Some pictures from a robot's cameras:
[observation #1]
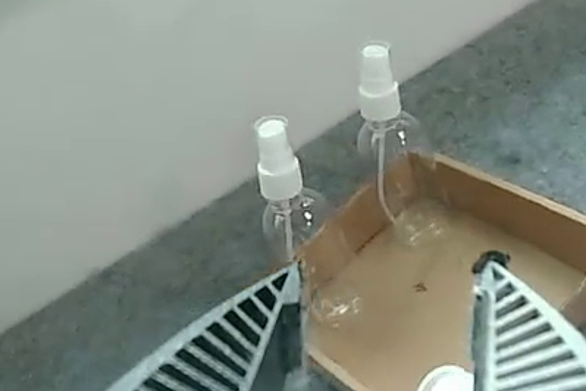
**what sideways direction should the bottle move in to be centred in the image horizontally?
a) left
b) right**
a)

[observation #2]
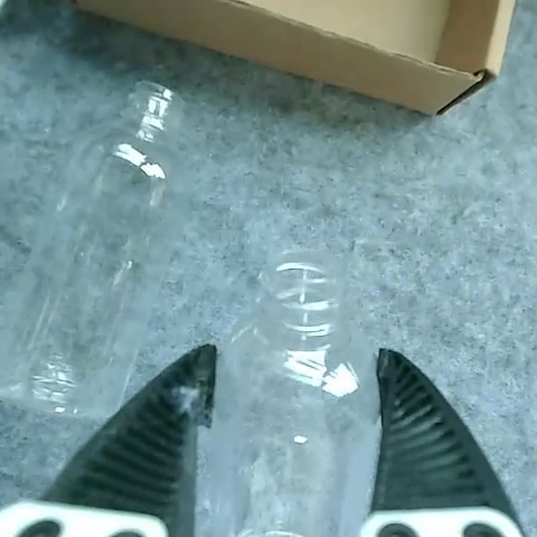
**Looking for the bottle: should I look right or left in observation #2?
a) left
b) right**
a)

